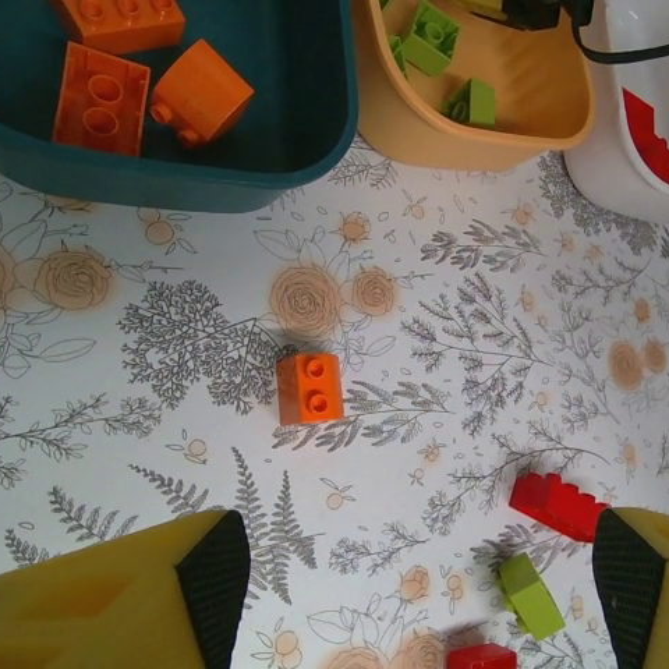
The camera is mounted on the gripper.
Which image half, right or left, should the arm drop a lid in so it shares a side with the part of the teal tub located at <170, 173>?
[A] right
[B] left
[B]
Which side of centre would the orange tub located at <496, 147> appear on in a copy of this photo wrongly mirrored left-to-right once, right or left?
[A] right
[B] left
[B]
